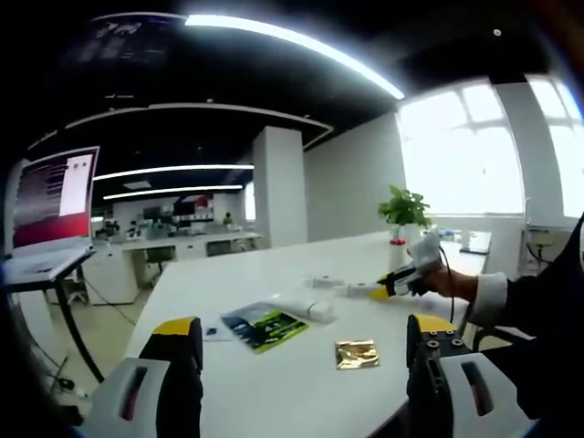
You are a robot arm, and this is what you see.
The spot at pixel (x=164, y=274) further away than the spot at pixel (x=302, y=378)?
yes
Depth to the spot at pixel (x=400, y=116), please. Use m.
2.205 metres
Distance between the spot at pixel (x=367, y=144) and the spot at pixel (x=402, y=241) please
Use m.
2.954 metres
